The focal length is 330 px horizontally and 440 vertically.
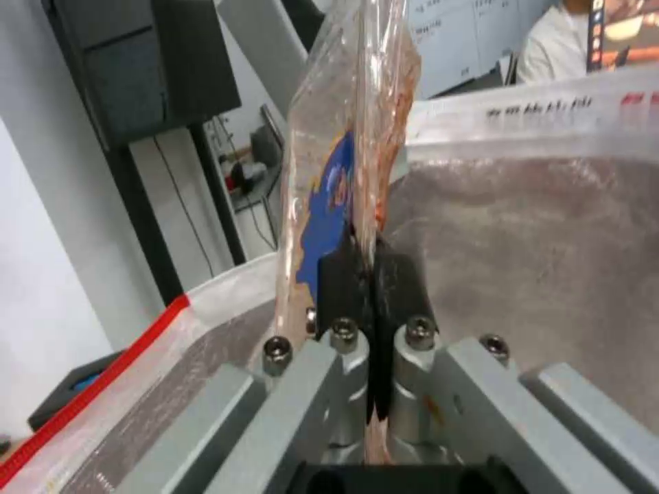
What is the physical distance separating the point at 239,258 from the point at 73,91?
75.9 centimetres

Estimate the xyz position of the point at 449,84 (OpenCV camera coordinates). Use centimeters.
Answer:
(92.8, -95.0, 260.1)

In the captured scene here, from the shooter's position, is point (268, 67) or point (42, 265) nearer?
point (42, 265)

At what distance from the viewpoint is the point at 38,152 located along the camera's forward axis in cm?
66.6

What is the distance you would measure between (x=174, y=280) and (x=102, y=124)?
311mm

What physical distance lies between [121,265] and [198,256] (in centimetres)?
34.6

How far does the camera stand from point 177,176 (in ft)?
3.69

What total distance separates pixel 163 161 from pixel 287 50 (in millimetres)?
660

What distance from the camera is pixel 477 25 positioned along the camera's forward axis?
2501 millimetres

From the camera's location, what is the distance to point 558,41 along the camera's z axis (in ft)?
5.04

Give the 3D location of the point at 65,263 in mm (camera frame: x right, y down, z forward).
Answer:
(-552, 28, 691)

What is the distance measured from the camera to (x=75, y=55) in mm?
663

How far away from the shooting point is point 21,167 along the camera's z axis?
631mm

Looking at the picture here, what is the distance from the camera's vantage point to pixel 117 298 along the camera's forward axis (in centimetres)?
79.8

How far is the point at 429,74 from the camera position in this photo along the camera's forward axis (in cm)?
259.7

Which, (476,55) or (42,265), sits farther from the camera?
(476,55)

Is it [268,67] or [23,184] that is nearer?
[23,184]
